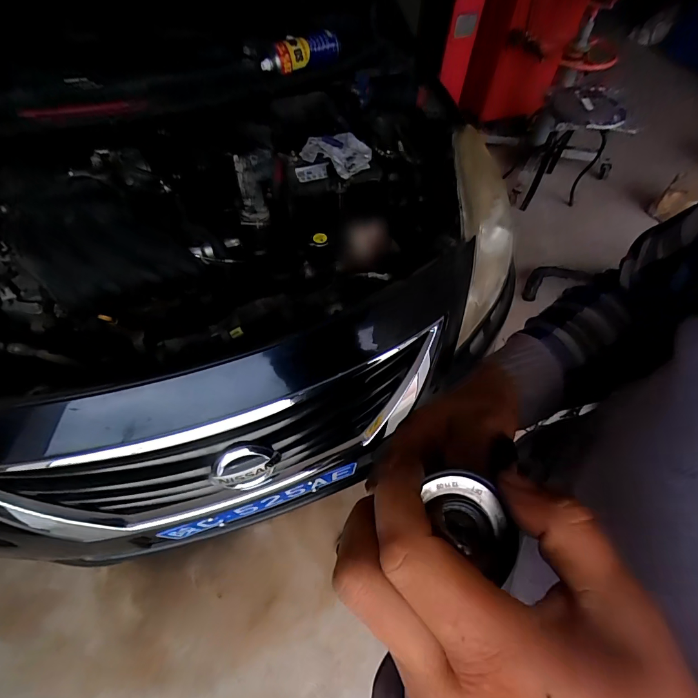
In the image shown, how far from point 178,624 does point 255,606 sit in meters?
0.236

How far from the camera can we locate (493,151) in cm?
222.3

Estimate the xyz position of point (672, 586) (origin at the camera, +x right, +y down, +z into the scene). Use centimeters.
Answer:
(14.7, 10.8, 17.1)

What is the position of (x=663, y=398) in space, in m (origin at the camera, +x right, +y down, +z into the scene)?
(0.176, 0.028, 0.210)

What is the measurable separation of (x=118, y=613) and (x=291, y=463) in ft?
2.723

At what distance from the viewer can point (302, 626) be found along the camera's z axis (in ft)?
3.500

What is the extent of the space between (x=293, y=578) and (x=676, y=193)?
101.90 inches

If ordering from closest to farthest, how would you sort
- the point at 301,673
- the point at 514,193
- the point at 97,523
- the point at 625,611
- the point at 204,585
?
the point at 625,611, the point at 97,523, the point at 301,673, the point at 204,585, the point at 514,193

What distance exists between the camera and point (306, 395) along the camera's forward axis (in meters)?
0.681

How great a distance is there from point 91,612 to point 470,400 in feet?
4.473

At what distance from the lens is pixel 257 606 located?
108.0 cm

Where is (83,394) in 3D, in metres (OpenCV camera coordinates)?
(-0.413, 0.071, 0.584)

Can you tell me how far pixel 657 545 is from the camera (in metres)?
0.180

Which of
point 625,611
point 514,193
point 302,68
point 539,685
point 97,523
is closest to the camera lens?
point 539,685

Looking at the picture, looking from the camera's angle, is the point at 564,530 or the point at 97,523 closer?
the point at 564,530

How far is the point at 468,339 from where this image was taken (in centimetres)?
91.4

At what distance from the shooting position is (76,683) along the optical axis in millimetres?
991

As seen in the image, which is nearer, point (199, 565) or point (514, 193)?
point (199, 565)

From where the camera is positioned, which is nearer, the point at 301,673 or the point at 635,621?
the point at 635,621

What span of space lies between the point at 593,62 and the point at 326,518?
2.545 metres

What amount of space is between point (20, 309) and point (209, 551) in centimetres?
87.1

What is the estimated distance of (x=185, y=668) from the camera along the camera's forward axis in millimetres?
1044

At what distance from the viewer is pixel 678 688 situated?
0.113 meters
